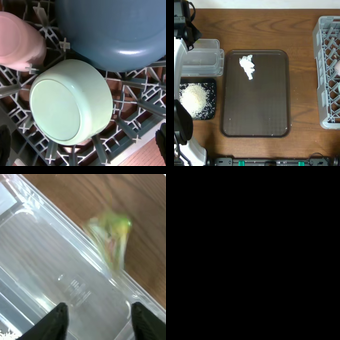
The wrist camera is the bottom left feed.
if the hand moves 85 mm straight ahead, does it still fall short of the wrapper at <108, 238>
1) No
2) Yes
2
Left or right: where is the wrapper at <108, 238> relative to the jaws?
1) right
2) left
1
